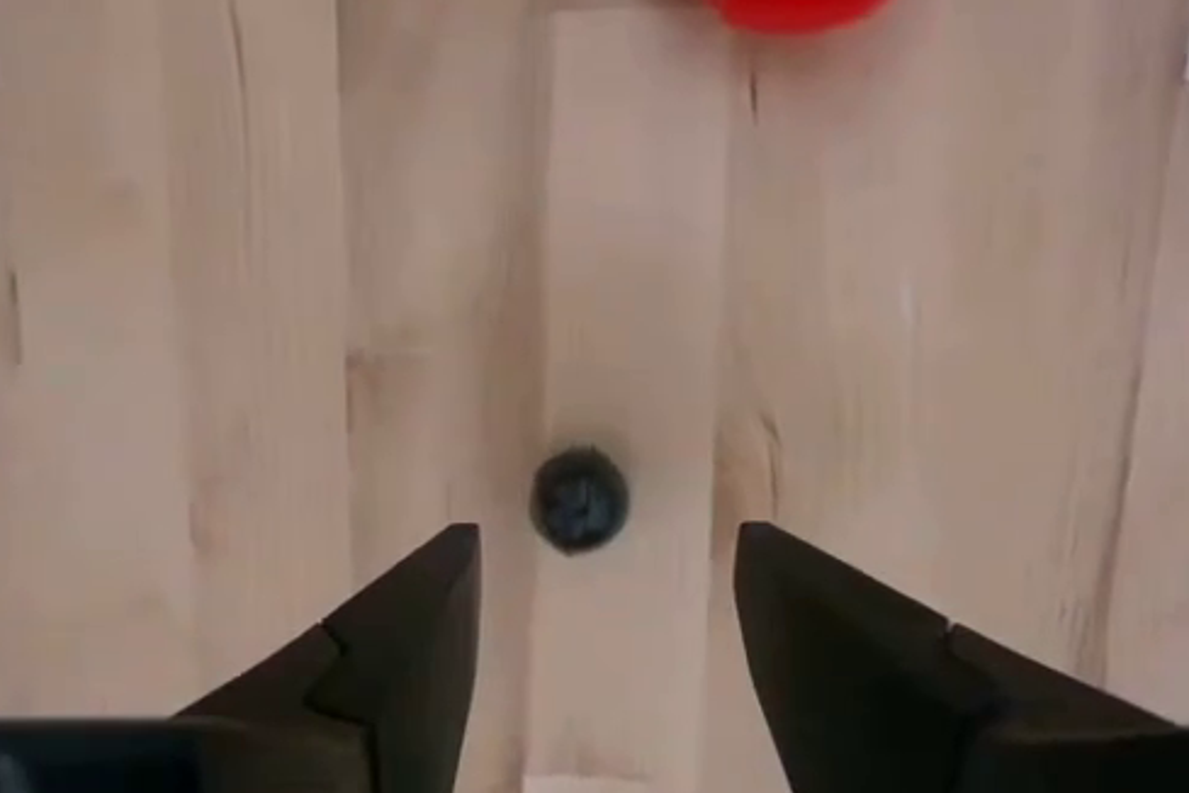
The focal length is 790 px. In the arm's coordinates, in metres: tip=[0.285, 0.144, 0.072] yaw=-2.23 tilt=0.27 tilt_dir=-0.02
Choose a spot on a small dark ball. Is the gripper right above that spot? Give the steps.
Small dark ball: pixel (582, 485)
Spot straight below the gripper: (648, 455)
Error right in the image ≈ -0.014 m
Error up in the image ≈ -0.006 m
Image right, in the arm's axes = (cos(yaw), sin(yaw)) = (cos(-2.23), sin(-2.23)) = (-0.612, -0.790)
Image up, in the arm's axes = (-sin(yaw), cos(yaw)) = (0.790, -0.612)
Move = error right × image right + error up × image up = -0.014 × (-0.612, -0.790) + (-0.006) × (0.790, -0.612) = (0.004, 0.015) m
New position = tip + move = (0.285, 0.144) + (0.004, 0.015) = (0.289, 0.159) m
Length of the move = √(0.004² + 0.015²) = 0.016 m
Lined up (within 0.02 m)? 0.016 < 0.02, so yes
